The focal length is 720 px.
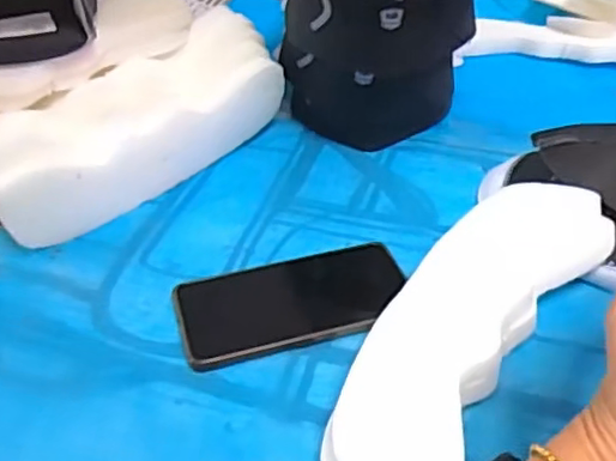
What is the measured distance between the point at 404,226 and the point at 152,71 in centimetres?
25.2

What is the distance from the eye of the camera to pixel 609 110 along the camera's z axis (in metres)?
0.70

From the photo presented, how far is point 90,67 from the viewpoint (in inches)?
23.45

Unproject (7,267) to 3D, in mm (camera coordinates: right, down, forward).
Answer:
(-224, 27, 540)

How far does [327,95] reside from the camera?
25.62 inches

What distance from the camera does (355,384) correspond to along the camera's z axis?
16.53 inches

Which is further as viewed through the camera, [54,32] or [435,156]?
[435,156]

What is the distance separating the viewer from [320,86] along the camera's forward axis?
649 mm

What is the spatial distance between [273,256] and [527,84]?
377mm

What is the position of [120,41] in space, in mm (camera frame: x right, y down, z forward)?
(-170, -172, 639)

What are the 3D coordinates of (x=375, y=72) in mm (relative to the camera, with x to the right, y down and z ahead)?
(57, -135, 605)

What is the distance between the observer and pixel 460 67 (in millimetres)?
798

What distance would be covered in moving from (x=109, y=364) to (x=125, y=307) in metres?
0.05

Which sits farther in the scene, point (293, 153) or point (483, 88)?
point (483, 88)

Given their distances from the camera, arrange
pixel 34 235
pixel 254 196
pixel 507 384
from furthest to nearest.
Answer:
pixel 254 196 → pixel 34 235 → pixel 507 384

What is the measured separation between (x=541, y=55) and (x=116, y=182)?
490mm

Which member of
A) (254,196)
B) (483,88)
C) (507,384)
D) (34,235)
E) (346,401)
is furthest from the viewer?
(483,88)

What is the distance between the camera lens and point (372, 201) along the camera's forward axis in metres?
0.62

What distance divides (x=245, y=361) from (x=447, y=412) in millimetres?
142

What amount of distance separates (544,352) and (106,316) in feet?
0.96

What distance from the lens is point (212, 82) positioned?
0.61m

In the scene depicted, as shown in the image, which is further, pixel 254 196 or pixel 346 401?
pixel 254 196

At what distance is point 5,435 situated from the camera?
1.432 feet
